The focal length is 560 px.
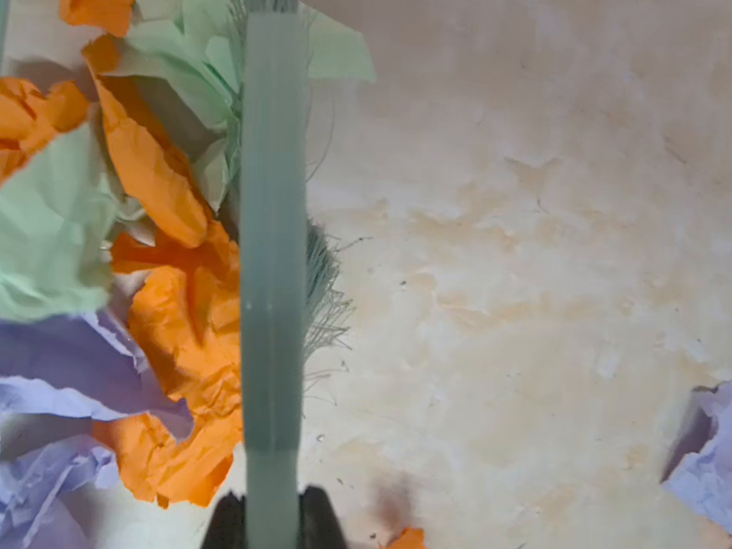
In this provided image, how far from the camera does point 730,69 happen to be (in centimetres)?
27.8

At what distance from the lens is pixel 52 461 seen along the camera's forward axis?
18.1 cm

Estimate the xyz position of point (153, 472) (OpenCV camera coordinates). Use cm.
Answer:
(-7.4, 6.3, 19.1)

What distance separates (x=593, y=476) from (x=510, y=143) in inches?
6.61

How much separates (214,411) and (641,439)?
227mm

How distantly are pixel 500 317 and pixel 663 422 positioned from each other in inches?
4.78

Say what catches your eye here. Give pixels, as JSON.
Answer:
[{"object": "brush", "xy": [272, 245]}]

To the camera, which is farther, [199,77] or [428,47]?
[428,47]

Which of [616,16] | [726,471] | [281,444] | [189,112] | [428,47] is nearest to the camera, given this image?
[281,444]

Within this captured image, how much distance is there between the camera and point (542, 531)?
1.006 feet

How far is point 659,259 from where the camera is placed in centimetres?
29.1

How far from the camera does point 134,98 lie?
161 mm

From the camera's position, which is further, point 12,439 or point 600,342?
point 600,342

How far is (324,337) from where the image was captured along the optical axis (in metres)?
0.22

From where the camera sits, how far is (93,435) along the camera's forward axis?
0.613 ft

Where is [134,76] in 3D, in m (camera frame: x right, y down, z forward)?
(-0.073, -0.058, 0.162)

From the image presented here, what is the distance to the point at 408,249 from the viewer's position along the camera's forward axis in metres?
0.23

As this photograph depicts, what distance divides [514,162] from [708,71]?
106 millimetres
